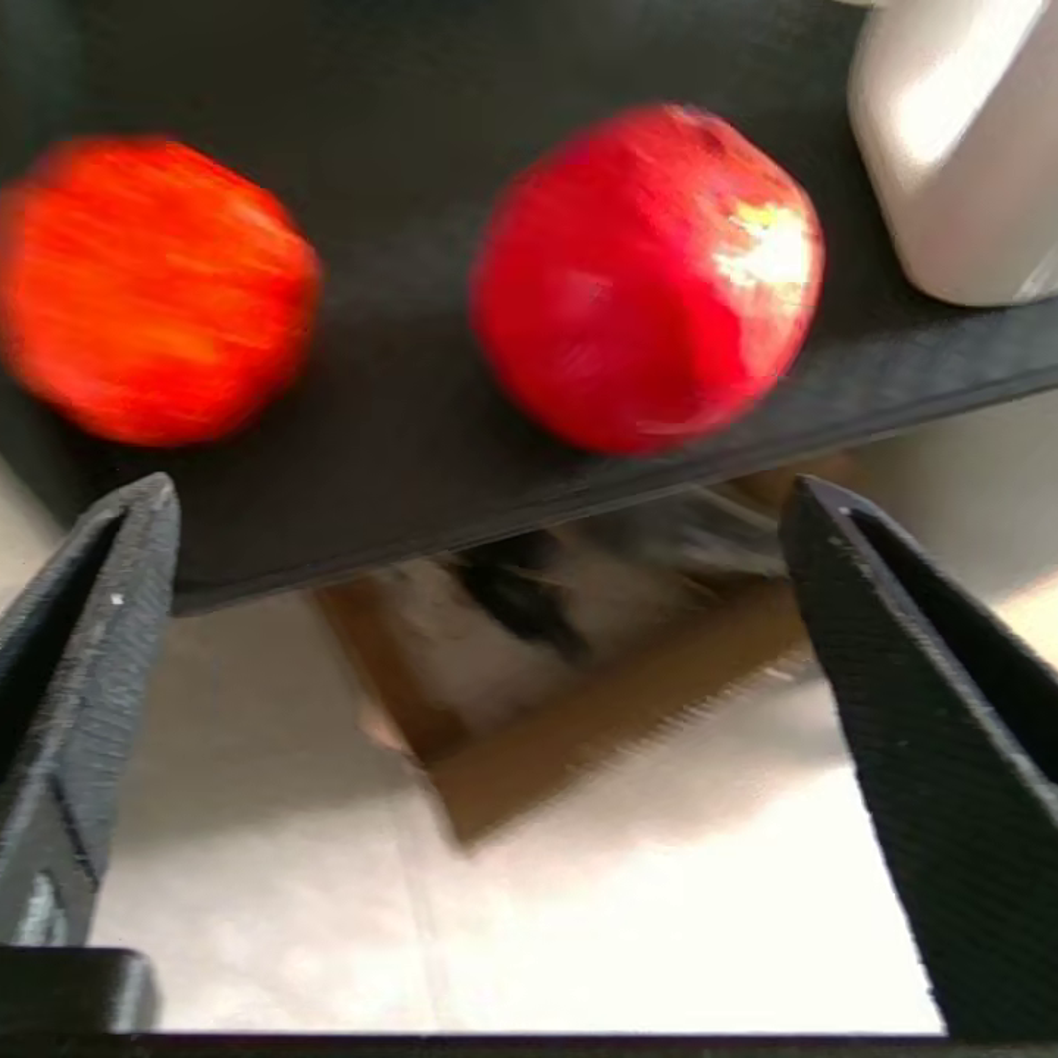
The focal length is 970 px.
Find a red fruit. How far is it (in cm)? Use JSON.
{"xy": [653, 254], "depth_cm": 21.4}
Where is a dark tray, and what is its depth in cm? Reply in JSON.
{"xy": [378, 105], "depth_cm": 33.2}
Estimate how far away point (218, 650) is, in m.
1.174
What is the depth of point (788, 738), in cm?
111.1
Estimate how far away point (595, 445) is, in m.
0.260
